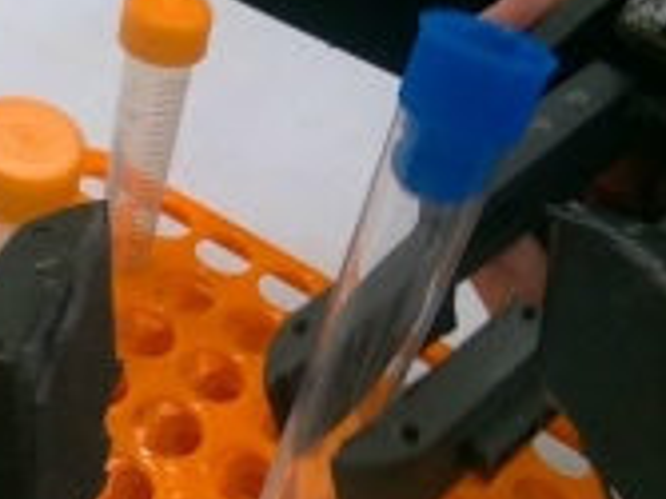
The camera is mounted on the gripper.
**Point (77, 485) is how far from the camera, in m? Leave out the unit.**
0.08

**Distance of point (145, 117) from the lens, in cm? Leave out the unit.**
21

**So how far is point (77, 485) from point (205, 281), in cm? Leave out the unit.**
17

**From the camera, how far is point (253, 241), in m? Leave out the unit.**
0.27

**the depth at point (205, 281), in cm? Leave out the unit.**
25

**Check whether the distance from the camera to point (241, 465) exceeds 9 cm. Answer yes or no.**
yes

